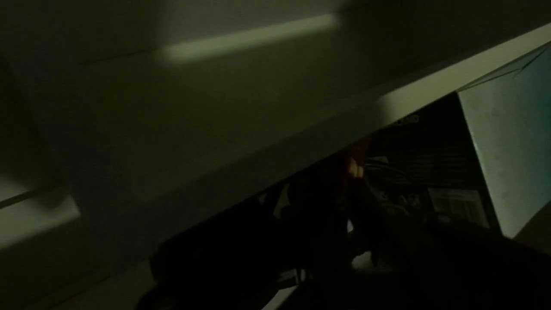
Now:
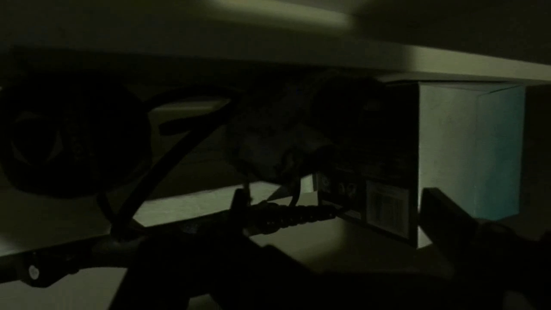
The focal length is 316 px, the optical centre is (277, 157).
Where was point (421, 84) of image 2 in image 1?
[458, 91]
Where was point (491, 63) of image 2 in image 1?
[517, 44]
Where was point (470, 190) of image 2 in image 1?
[536, 168]
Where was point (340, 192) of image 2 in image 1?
[402, 203]
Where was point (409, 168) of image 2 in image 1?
[471, 170]
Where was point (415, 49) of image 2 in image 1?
[449, 70]
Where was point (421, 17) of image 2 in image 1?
out of view
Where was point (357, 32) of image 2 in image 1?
[347, 25]
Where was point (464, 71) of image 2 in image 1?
[496, 65]
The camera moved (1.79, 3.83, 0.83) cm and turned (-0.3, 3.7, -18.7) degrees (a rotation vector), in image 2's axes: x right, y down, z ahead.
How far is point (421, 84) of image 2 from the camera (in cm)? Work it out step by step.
Match in image 1: (458, 91)
Lens distortion: small
With the camera's turn undone = (458, 91) rotated by (0.3, -3.7, 18.7) degrees = (444, 148)
Parallax in y = 148 − 84 = 64 px
Pixels from centre = 148 − 157 = -9 px
Depth = (focal length × move down − pixels from centre × move ahead) / parallax = (316 × 3.83 − (-9) × 0.83) / 64 = (1210.28 − (-7.47)) / 64 = 1217.75 / 64 = 19.0 cm
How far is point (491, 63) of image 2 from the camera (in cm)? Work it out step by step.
Match in image 1: (517, 44)
Lens distortion: small
With the camera's turn undone = (517, 44) rotated by (0.3, -3.7, 18.7) degrees = (509, 124)
Parallax in y = 124 − 63 = 61 px
Pixels from centre = 124 − 157 = -33 px
Depth = (focal length × move down − pixels from centre × move ahead) / parallax = (316 × 3.83 − (-33) × 0.83) / 61 = (1210.28 − (-27.39)) / 61 = 1237.67 / 61 = 20.3 cm
